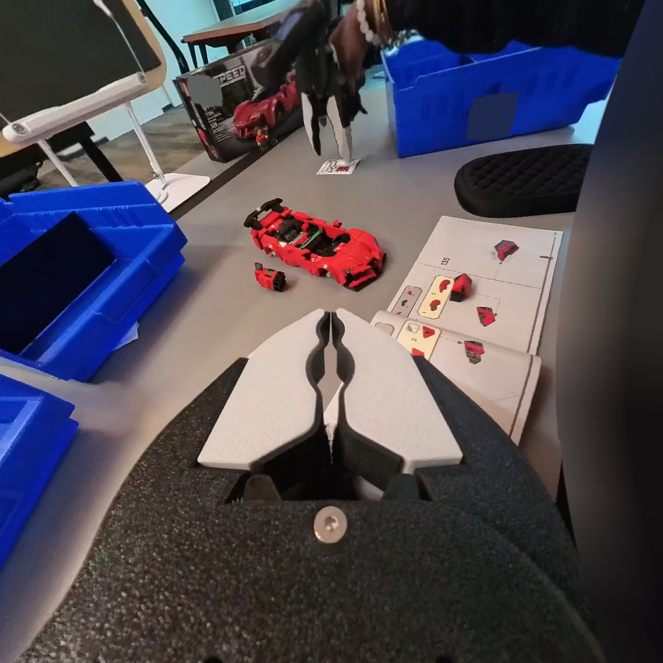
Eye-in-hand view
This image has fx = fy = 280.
Prompt: How far away from the viewer does the open instruction booklet at [502, 323] sit?
A) 69 inches
B) 36 inches
C) 18 inches
D) 9 inches
Response: D

Prompt: I need the actual distance from the small sticker sheet at [337, 166] to the open instruction booklet at [502, 323], not the on-screen one.
A) 15 inches
B) 9 inches
C) 5 inches
Response: A

Prompt: i need the depth for the small sticker sheet at [337, 166]
A) 38 inches
B) 19 inches
Response: B

Prompt: How much deeper does the lego box at [244, 107] sit in the image than the surface at [274, 243]?
A) 9 inches
B) 4 inches
Response: A

Prompt: Camera distance of the surface at [432, 233]?
A) 51 inches
B) 101 inches
C) 26 inches
D) 13 inches
Response: D

Prompt: Farther one, the surface at [111, 464] or the surface at [414, 67]?
A) the surface at [111, 464]
B) the surface at [414, 67]
Response: B

